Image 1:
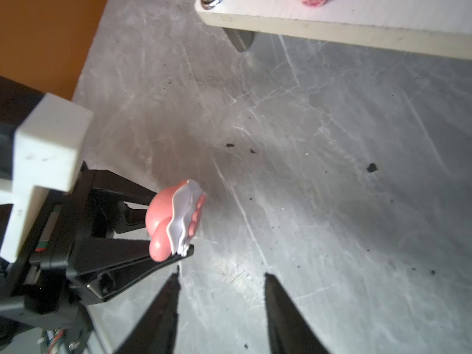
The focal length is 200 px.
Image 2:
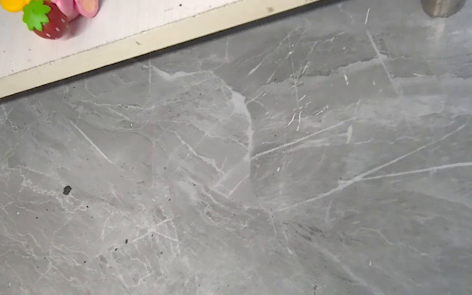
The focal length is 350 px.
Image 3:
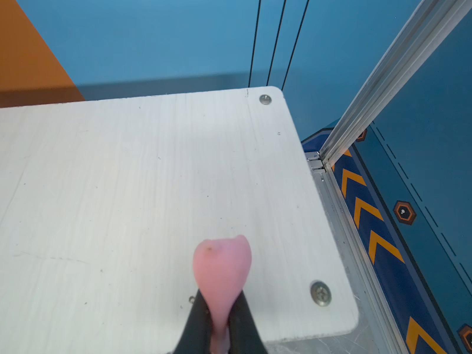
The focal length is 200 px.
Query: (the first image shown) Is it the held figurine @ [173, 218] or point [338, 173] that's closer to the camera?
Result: The held figurine @ [173, 218].
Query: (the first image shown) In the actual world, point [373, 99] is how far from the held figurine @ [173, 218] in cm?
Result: ~17.8 cm.
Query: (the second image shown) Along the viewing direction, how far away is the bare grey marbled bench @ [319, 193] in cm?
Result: ~20.7 cm.
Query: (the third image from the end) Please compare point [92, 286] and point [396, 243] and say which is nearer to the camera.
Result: Point [92, 286].
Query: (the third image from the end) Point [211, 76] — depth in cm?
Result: ~25.0 cm.
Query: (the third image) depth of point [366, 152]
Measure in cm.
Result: ~51.0 cm.
